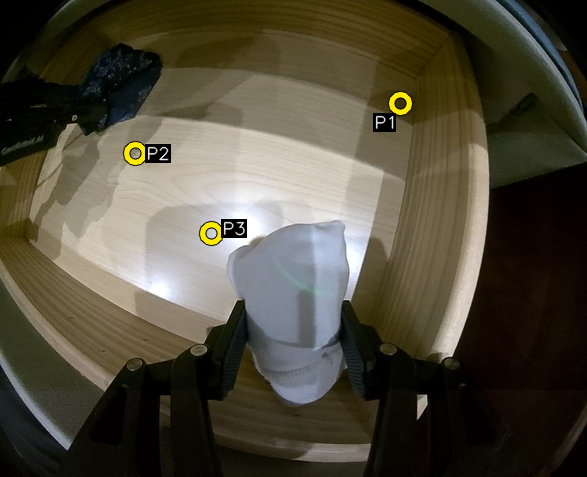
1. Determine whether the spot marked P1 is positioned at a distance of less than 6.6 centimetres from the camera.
No
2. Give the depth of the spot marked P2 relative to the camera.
13.8 centimetres
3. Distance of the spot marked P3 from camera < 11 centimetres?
No
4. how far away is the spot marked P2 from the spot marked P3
9.9 centimetres
